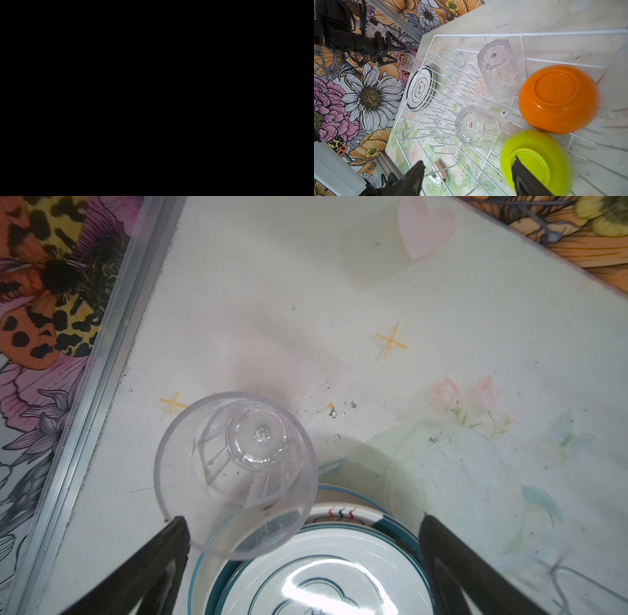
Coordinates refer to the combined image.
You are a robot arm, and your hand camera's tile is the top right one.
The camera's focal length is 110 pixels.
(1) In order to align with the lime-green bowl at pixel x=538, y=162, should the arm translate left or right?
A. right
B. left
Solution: A.
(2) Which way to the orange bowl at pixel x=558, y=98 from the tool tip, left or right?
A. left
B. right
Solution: B.
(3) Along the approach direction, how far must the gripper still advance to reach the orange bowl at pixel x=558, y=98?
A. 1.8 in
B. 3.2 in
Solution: B.
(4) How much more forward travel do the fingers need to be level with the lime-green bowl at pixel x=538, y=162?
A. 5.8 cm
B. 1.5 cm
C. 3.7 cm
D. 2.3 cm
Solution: C.
